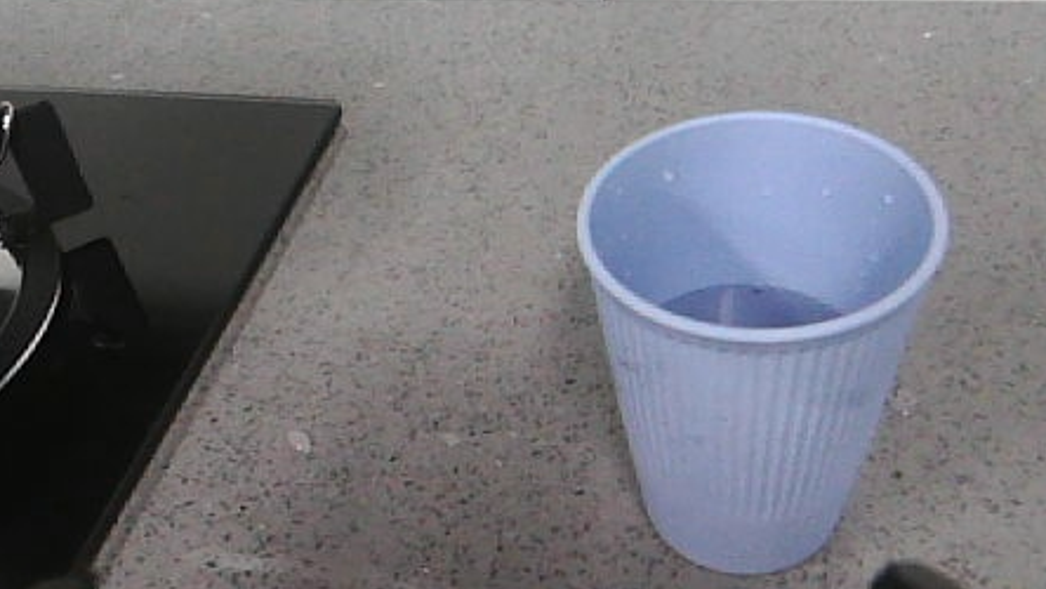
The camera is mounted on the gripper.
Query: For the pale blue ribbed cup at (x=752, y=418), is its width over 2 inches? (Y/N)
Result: Y.
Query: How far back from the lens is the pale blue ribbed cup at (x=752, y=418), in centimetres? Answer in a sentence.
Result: The pale blue ribbed cup at (x=752, y=418) appears at a camera distance of 25.7 centimetres.
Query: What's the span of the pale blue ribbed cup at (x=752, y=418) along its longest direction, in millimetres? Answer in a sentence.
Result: Lengthwise, the pale blue ribbed cup at (x=752, y=418) comes in at around 114 millimetres.
